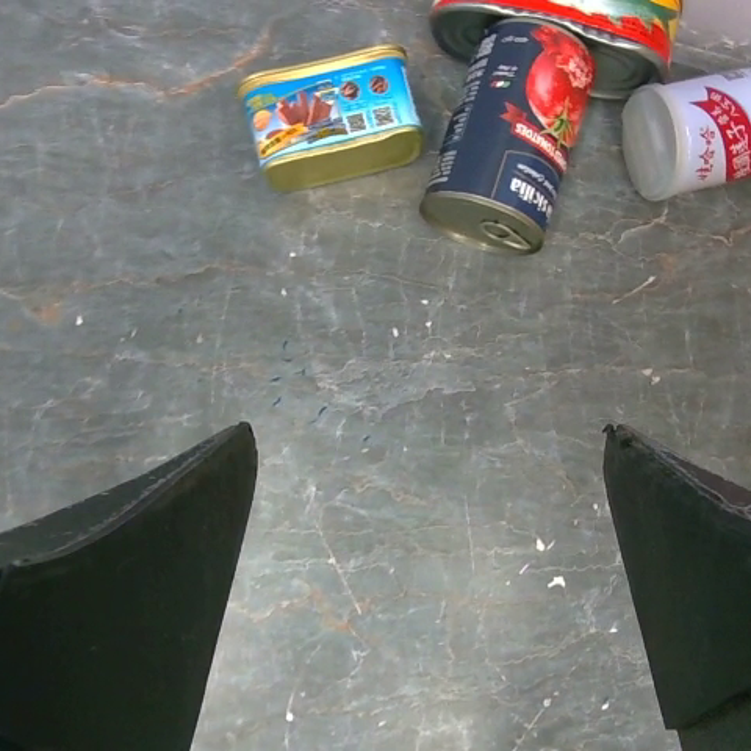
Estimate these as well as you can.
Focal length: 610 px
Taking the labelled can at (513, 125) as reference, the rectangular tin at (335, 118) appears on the left side in the photo.
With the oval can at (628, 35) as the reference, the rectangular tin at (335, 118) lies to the left in the picture.
